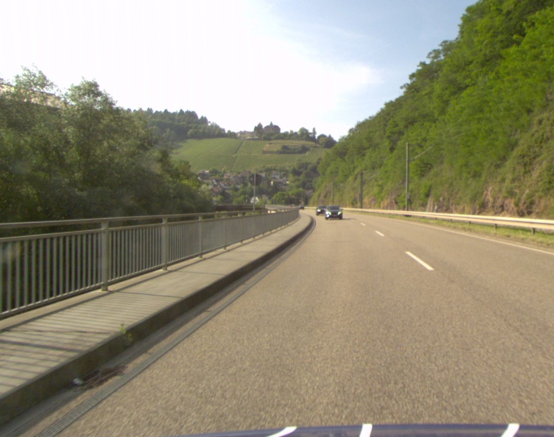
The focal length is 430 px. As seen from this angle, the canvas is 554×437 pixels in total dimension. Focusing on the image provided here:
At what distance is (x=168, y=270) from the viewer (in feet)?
33.8

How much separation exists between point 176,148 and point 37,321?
1857 inches

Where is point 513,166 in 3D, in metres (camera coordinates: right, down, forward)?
(19.90, -4.37, 32.84)

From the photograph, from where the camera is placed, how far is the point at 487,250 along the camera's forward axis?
13587 millimetres

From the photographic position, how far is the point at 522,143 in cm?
3206

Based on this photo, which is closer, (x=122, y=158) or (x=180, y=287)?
(x=180, y=287)

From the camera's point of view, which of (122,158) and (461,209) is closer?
(461,209)

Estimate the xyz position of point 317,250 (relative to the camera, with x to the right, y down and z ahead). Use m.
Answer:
(1.73, 1.21, 16.59)

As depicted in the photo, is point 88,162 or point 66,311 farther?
point 88,162

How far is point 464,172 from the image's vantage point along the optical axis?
147 feet

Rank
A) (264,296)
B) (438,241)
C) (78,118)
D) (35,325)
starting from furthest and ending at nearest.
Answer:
(78,118)
(438,241)
(264,296)
(35,325)

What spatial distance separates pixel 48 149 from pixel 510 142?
37.7m

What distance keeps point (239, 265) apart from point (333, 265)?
258 cm

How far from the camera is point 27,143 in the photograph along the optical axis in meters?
39.2

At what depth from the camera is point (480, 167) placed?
41.3 m

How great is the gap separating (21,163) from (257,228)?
21.0m

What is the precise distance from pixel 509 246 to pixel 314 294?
32.2ft

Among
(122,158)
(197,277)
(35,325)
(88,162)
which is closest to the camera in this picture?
(35,325)

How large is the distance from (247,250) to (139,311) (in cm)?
830

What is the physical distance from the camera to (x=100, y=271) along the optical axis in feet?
25.5

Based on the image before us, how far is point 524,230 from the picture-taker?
48.1 ft

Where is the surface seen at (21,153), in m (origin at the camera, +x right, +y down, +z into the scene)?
(-16.20, -4.36, 32.87)

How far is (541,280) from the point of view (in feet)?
26.7
